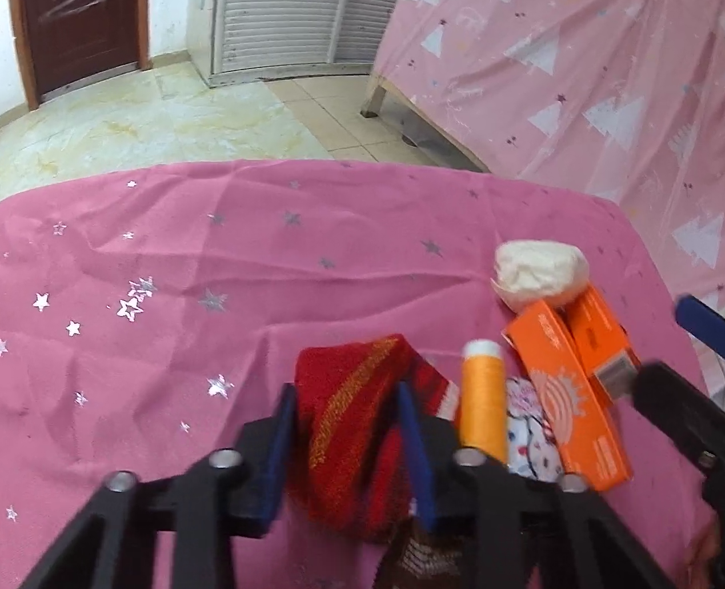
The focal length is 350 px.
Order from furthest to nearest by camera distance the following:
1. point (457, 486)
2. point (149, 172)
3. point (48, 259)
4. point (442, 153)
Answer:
point (442, 153)
point (149, 172)
point (48, 259)
point (457, 486)

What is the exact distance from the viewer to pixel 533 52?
0.94 meters

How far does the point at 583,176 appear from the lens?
3.243ft

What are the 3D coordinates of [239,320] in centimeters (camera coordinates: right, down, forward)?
(-5.1, 1.1, 13.8)

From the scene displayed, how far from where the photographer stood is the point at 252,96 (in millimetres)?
1594

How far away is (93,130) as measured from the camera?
1.22m

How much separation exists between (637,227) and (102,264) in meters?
1.31

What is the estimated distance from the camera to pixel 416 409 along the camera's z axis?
9.8 centimetres

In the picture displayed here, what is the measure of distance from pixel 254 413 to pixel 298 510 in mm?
39

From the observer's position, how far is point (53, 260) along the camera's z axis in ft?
0.41

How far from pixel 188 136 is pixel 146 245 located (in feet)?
4.96

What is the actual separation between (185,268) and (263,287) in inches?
1.47

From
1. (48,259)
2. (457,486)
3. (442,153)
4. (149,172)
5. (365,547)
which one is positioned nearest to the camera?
(457,486)

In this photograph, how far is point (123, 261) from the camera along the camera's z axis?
136 millimetres

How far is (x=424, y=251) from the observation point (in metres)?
0.19

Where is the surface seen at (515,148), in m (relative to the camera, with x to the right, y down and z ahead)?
(0.574, -0.549, 1.144)

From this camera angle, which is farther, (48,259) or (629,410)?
(629,410)

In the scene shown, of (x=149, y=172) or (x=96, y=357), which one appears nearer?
(x=96, y=357)

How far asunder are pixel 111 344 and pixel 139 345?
1.4cm

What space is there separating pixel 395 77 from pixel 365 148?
0.39 meters

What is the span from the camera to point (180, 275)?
5.54 inches

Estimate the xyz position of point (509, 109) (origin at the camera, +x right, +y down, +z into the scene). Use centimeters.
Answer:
(55.9, -69.7, 110.4)
